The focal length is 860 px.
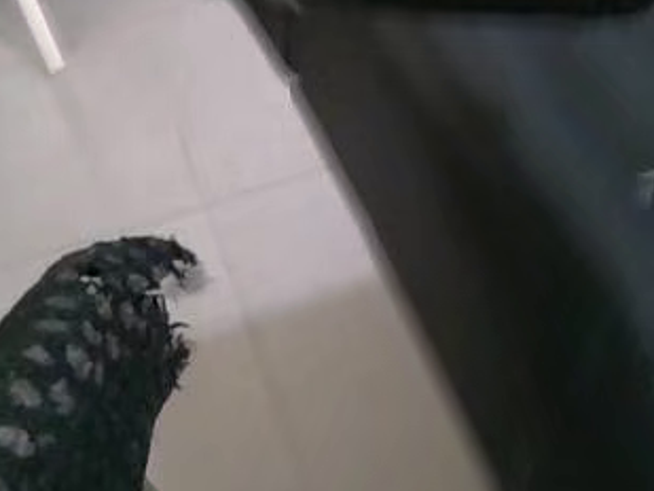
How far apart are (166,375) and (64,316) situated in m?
0.019

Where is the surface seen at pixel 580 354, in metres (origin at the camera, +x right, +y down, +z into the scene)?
(0.066, 0.028, 0.219)

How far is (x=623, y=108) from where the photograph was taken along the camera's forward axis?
0.865ft

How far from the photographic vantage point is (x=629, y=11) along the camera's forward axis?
11.4cm

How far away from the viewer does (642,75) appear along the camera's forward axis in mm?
276

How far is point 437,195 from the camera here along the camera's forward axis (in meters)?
0.298

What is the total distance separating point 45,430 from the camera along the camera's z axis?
6.9 cm

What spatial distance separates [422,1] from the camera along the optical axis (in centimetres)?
11.7

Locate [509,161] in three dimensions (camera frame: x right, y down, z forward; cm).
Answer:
(5.5, -2.5, 25.3)

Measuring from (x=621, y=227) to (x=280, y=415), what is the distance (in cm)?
79.0

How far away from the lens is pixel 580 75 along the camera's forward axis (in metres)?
0.279

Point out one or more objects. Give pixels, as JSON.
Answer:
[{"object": "floor", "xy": [263, 333]}]

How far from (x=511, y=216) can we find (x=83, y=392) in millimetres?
190

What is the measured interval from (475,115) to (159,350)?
200mm

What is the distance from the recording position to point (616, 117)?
260mm
